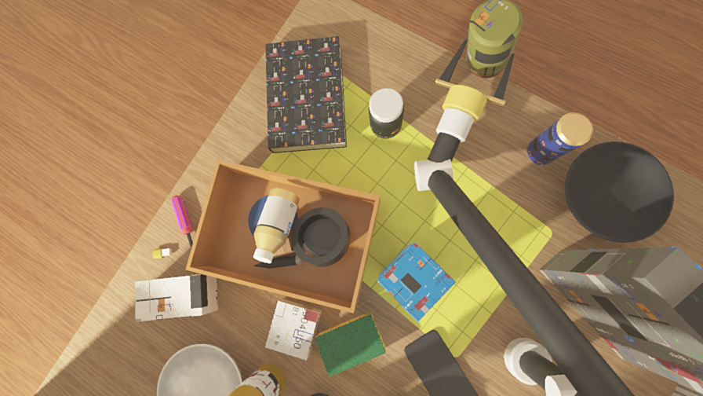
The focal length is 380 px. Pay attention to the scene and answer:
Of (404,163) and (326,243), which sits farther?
(404,163)

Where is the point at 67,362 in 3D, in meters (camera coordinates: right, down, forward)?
(-0.546, 0.315, 0.725)

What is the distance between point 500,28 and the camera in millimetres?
582

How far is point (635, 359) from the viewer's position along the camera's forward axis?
0.59 m

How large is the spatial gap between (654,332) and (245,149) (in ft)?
2.33

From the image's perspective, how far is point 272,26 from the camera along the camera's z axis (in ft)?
5.44

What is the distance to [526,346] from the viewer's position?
627mm

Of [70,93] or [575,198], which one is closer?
[575,198]

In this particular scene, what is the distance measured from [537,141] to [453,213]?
0.23m

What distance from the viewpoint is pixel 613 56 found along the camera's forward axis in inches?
59.38

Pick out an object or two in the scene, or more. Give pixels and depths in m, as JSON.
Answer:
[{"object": "bottle", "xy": [275, 223], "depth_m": 0.622}, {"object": "can", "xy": [560, 138], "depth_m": 0.580}, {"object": "book", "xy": [305, 95], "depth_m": 0.730}]

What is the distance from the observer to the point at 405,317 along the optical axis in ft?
2.25

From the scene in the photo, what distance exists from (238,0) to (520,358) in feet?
5.76

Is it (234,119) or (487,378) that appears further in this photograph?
(234,119)

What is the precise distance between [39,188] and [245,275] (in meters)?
1.49

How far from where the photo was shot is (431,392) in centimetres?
65.3

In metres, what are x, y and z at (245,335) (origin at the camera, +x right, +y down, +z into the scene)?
(-0.197, 0.255, 0.704)

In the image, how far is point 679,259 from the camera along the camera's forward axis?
0.40 metres
